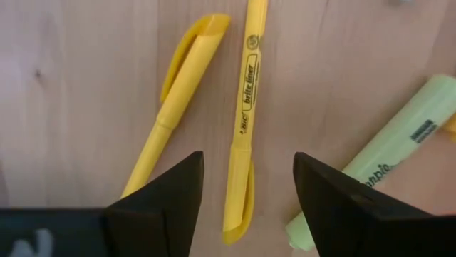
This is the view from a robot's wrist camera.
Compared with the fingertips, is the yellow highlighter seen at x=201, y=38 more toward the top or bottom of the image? The yellow highlighter seen at x=201, y=38 is closer to the top edge than the fingertips.
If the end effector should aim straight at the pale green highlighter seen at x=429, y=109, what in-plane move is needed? 3.4 in right and 1.0 in up, then it's aligned.
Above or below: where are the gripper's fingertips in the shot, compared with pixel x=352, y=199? In the shot, the gripper's fingertips are above pixel x=352, y=199.
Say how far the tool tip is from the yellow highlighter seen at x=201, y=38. About 2.6 in.
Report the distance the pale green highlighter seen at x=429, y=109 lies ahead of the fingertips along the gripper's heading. Close to 0.5 in.
